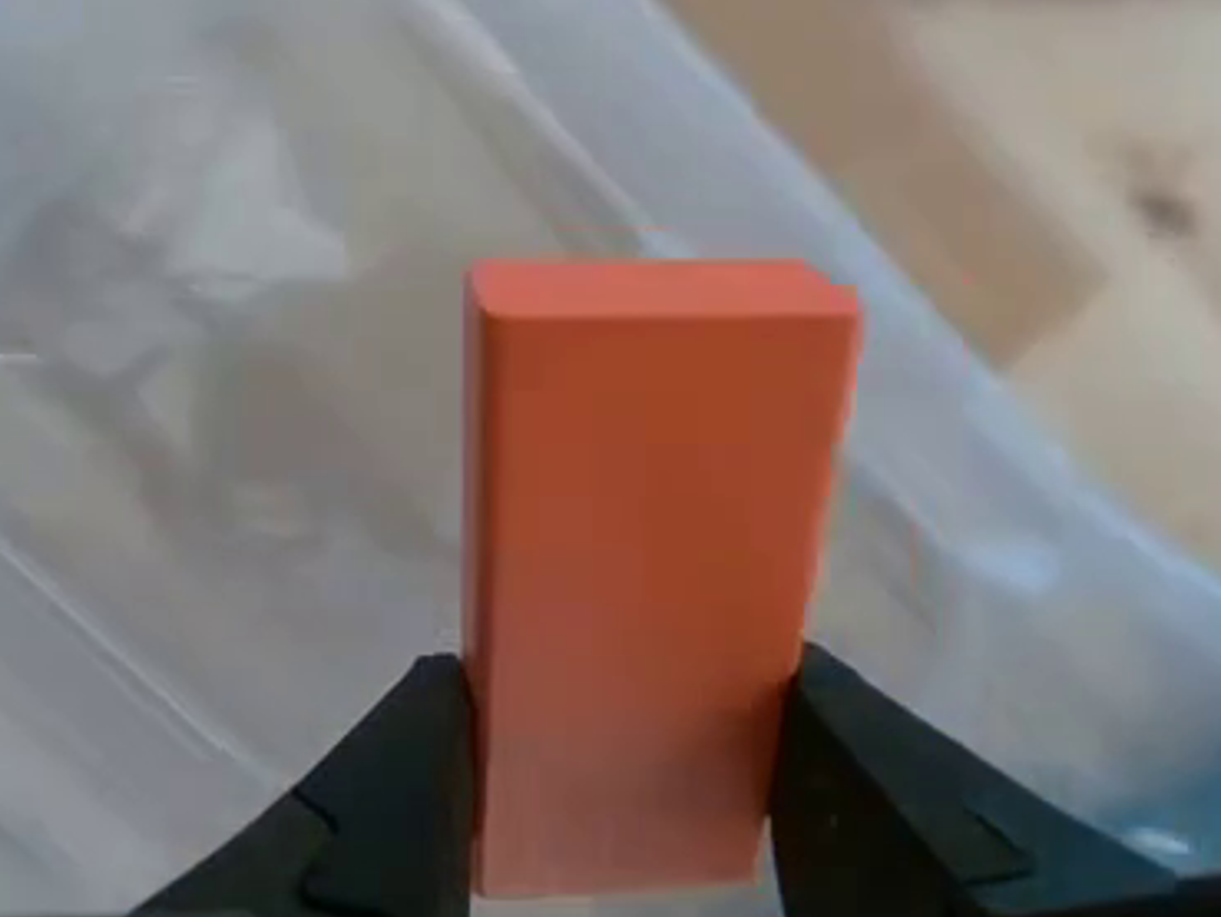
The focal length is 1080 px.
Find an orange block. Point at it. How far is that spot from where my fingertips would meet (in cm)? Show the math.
Where the fingertips would meet: pixel (613, 695), depth: about 10.9 cm
Orange block: pixel (660, 372), depth: about 8.3 cm
Forward = object depth - fingertip depth = 8.3 - 10.9 = -2.6 cm
Right of the fingertips: about 0.1 cm
Down from the fingertips: about -2.9 cm
Distance = sqrt(forward^2 + right^2 + down^2) = sqrt((-2.6)^2 + 0.1^2 + (-2.9)^2) = 3.9 cm
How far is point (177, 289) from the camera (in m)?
0.185
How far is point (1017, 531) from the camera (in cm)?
19.9
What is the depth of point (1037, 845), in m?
0.066
